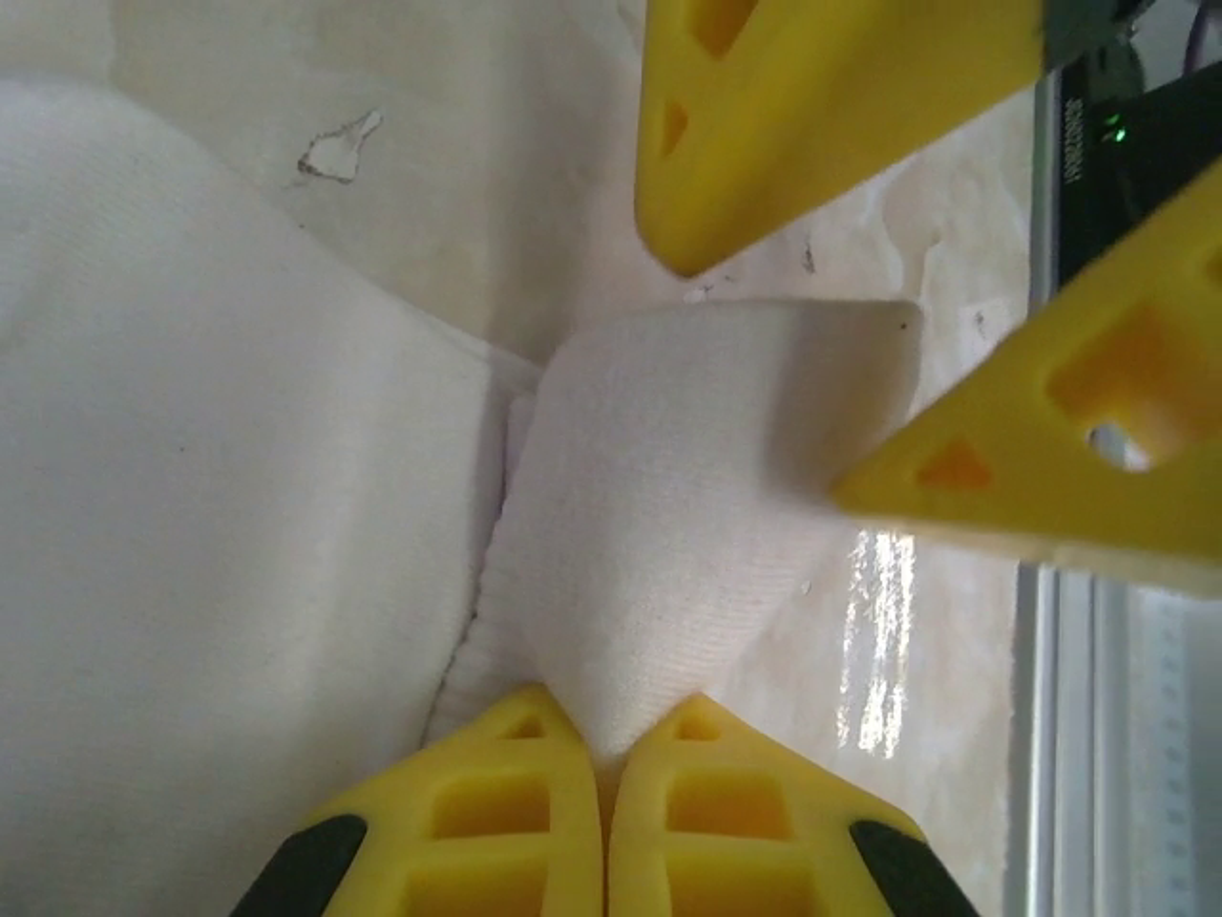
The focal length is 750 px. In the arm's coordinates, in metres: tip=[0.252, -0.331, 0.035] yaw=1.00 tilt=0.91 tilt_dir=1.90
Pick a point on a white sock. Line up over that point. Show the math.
White sock: pixel (669, 516)
Going straight down, the gripper lands at: (507, 721)
Offset right in the picture ≈ -0.005 m (measured in the arm's xy plane; from this camera angle, the point appears right of the landing spot)
Offset up in the picture ≈ 0.025 m
Picture right, in the arm's axes = (cos(yaw), sin(yaw)) = (cos(1.00), sin(1.00)) = (0.540, 0.841)
Picture up, in the arm's axes = (-sin(yaw), cos(yaw)) = (-0.841, 0.540)
Move = offset right · picture right + offset up · picture up = -0.005 · (0.540, 0.841) + 0.025 · (-0.841, 0.540) = (-0.024, 0.009) m
Target = tip + move = (0.252, -0.331) + (-0.024, 0.009) = (0.228, -0.322) m
Length of the move = √((-0.024)² + 0.009²) = 0.026 m
Lined up already (within 0.02 m)? 0.026 ≥ 0.02, so no
